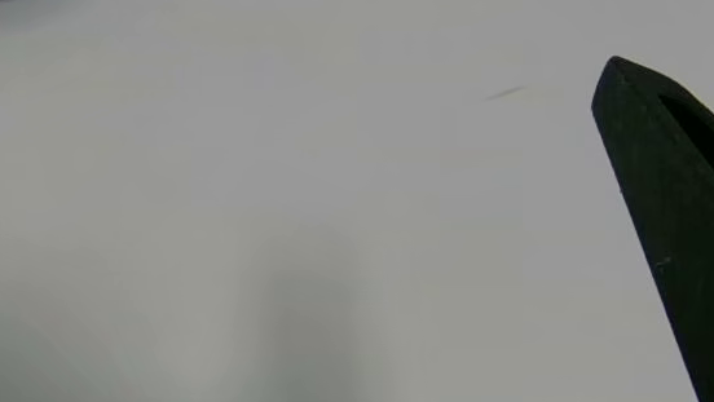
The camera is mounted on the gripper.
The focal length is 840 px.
Report the depth value at pixel (184, 234).
1: 10 inches
2: 5 inches
3: 20 inches
=> 1
i need the depth for pixel (124, 341)
1: 9 inches
2: 15 inches
=> 1
What distance separates pixel (184, 234) from pixel (462, 97)?
1: 4 inches
2: 8 inches
=> 1
camera to pixel (304, 140) distance pls
1: 10 inches
2: 23 inches
=> 1
In the actual world, pixel (124, 341) is how far from pixel (304, 140)?
1: 3 inches
2: 7 inches
3: 2 inches
4: 16 inches
=> 1
how far away is pixel (643, 372) from pixel (502, 154)
1: 5 inches
2: 9 inches
3: 2 inches
4: 3 inches
=> 4
